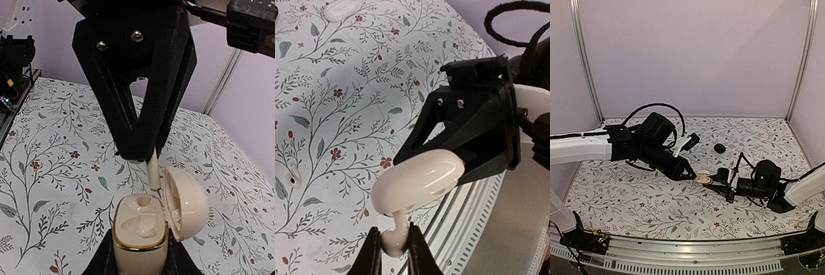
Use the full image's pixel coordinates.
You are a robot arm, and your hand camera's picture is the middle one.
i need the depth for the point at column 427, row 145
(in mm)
122 millimeters
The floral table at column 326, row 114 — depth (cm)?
24.8 centimeters
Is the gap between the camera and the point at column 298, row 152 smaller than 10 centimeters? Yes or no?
no
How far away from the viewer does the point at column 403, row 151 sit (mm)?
128 millimeters
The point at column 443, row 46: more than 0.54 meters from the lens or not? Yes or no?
no
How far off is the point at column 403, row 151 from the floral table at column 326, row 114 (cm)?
16.8 centimeters
